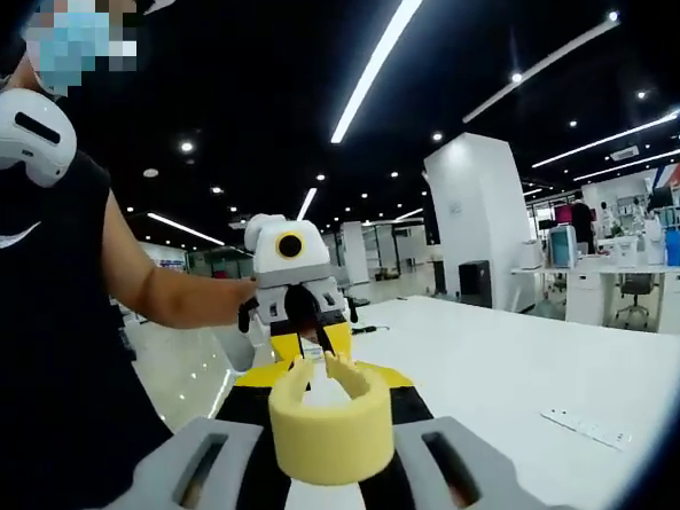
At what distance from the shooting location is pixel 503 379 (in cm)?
52.9

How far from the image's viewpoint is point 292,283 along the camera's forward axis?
0.784 feet

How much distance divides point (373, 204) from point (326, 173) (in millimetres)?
1745

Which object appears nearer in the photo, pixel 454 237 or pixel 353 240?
pixel 454 237

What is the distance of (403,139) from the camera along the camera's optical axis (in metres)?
3.131

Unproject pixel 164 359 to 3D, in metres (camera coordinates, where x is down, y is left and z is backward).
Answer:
(1.700, 2.824, -2.904)

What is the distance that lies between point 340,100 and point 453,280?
2.803 m

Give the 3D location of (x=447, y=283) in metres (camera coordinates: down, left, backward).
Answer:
(0.423, -1.623, -3.377)

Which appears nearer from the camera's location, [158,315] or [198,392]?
[158,315]

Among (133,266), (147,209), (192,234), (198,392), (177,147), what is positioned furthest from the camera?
(192,234)

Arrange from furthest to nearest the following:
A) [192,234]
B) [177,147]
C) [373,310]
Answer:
[192,234], [177,147], [373,310]

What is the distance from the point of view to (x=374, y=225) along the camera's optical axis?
18.748 ft

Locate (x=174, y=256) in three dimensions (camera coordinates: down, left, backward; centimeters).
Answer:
(1.3, 434.3, -533.7)

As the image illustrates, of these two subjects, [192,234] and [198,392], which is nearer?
[198,392]

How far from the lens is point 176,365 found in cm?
276.5

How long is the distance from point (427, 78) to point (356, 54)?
809mm

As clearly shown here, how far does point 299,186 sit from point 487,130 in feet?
11.359

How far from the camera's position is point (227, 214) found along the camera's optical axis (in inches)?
202.01

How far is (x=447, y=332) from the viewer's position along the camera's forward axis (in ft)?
3.403

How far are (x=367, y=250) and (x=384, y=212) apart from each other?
0.984m

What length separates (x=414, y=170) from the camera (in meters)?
4.166

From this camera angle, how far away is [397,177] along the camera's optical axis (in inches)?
175.16

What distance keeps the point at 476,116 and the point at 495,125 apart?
55.5 cm
